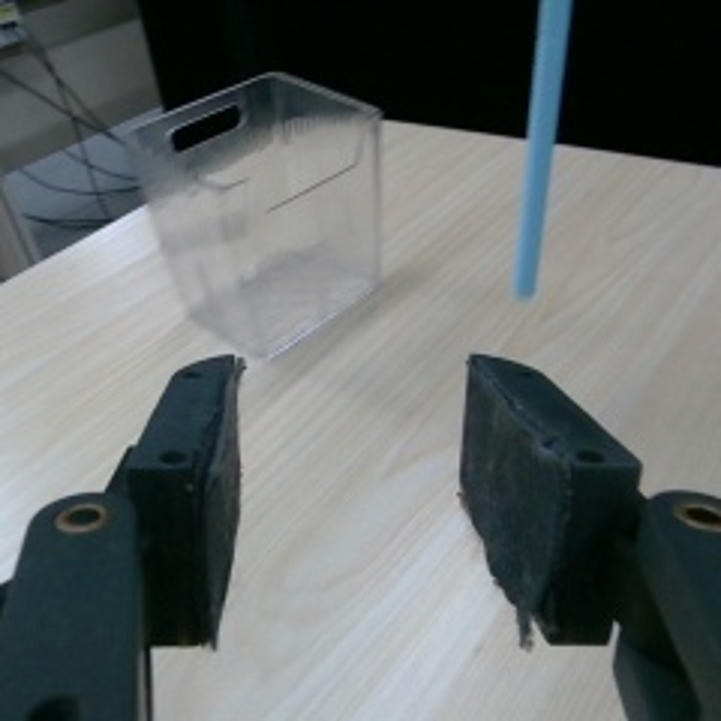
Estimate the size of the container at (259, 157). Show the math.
True size ≈ 14.3 cm
Edges: (234, 89), (324, 319)
Size in the image = sqrt((324 - 234)^2 + (319 - 89)^2) = 247 px
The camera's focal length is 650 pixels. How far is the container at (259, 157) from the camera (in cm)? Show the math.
Distance from the camera = focal length * true size / size in the image = 650 * 14.3 / 247 = 37.6 cm
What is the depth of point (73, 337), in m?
0.402
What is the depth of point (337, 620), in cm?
23.7
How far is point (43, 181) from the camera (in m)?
2.059
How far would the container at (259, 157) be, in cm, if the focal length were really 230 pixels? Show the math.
Distance from the camera = focal length * true size / size in the image = 230 * 14.3 / 247 = 13.3 cm
